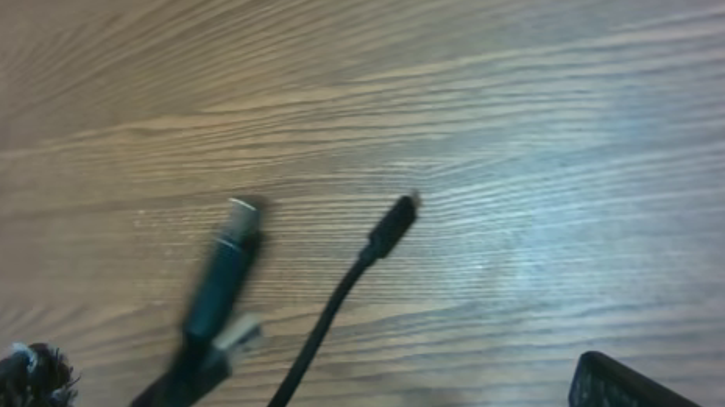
Which would the camera see as farther away: the point at column 164, row 186 or the point at column 650, row 116? Tell me briefly.

The point at column 164, row 186, by depth.

Which one's nearer, the point at column 41, row 139 or the point at column 287, row 375? Tell me briefly.

Looks like the point at column 287, row 375.

Distance between the point at column 164, row 186 and the point at column 287, row 375 please
Use mm. Tell me briefly.

Best guess: 193 mm.

What's the range from the camera to the point at column 451, row 237? Use mm. Tell me briefly.

Approximately 332 mm.

